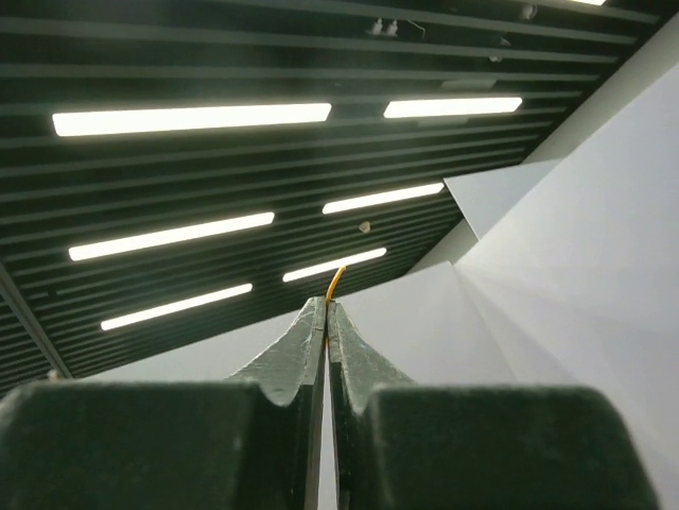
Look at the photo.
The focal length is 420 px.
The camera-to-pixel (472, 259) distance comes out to 3.2 ft.
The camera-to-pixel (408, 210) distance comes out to 11.9 ft.
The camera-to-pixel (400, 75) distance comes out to 7.5 ft.
